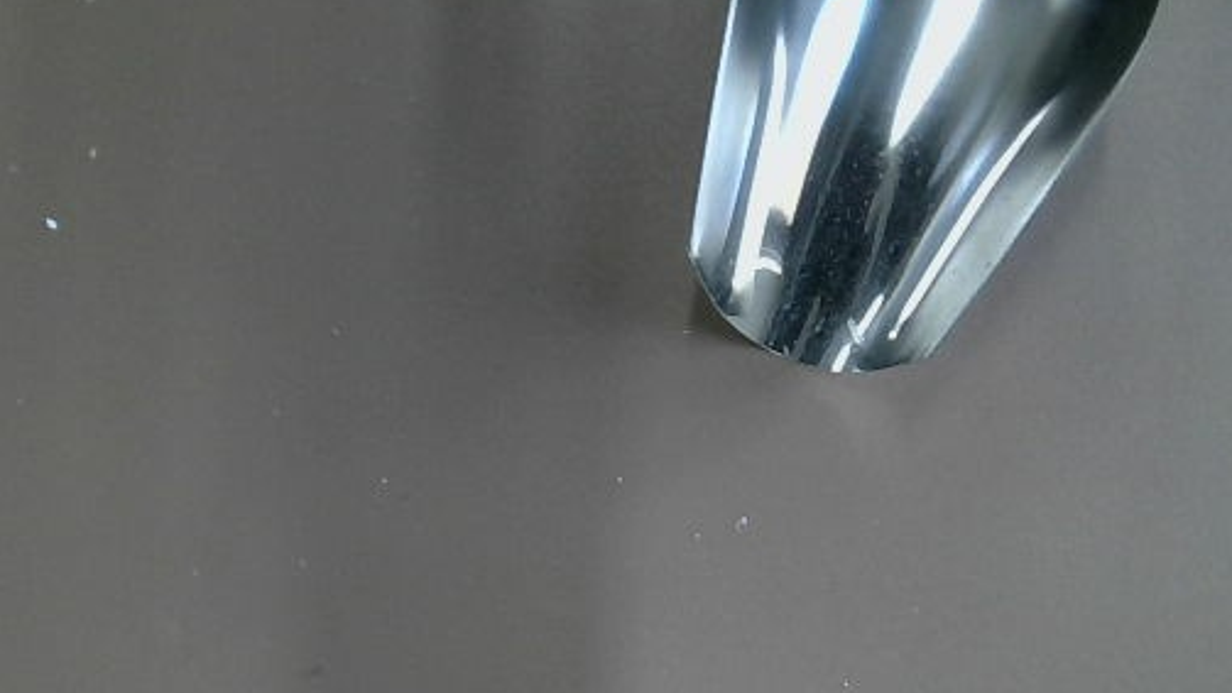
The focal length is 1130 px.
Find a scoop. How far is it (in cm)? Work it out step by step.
Location: (917, 77)
Edges: (713, 102), (1066, 161)
Span in pixels = √((1066 - 713)² + (161 - 102)²) = 358 px
Physical span ≈ 8.7 cm
Distance = focal length · physical span / span in pixels = 1130 · 8.7 / 358 = 27.5 cm
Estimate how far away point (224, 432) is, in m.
0.321
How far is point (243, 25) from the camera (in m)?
0.313
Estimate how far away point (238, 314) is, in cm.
31.8
